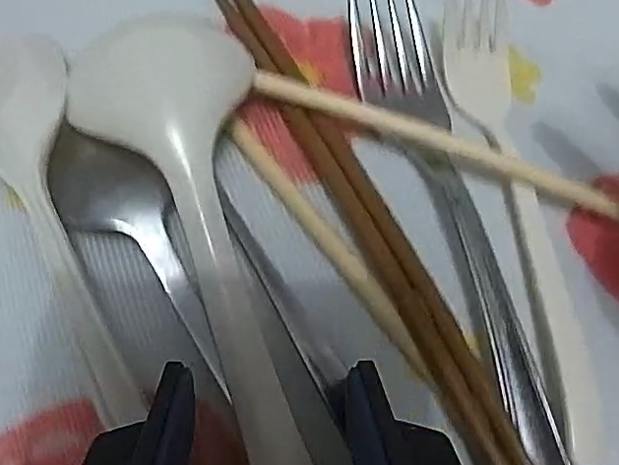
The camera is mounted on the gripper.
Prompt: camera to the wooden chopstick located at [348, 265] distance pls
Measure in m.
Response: 0.149m

